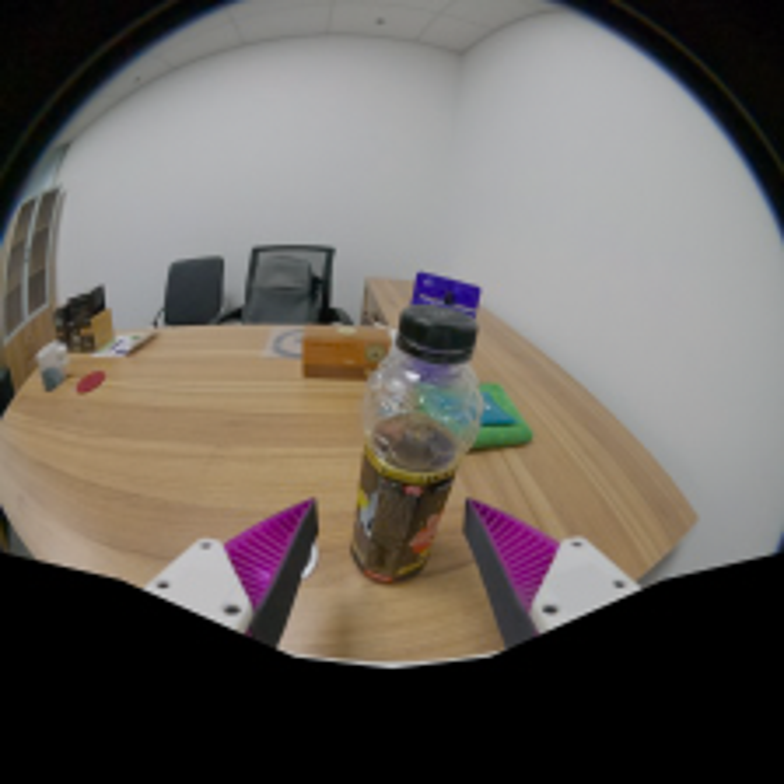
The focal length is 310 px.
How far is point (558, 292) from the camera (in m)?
0.830
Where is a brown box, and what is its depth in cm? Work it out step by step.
Pixel: (341, 351)
Endpoints: (346, 327), (346, 376)
Size in pixels = 376 - 327 = 49 px
True size ≈ 8.7 cm
Distance = focal length × true size / size in pixels = 310 × 8.7 / 49 = 55.0 cm
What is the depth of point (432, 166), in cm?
148.3
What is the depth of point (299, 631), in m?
0.181
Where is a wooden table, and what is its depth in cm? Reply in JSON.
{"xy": [211, 421], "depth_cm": 39.0}
